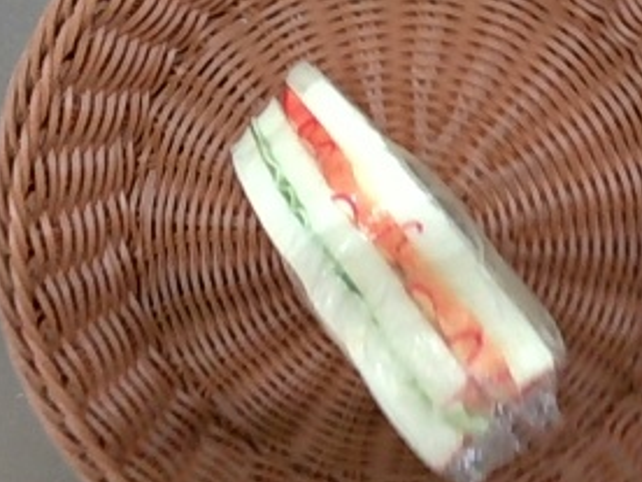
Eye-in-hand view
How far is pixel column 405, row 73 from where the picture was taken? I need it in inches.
Approximately 13.5 in
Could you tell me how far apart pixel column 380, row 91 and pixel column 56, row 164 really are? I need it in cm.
Approximately 12.0 cm
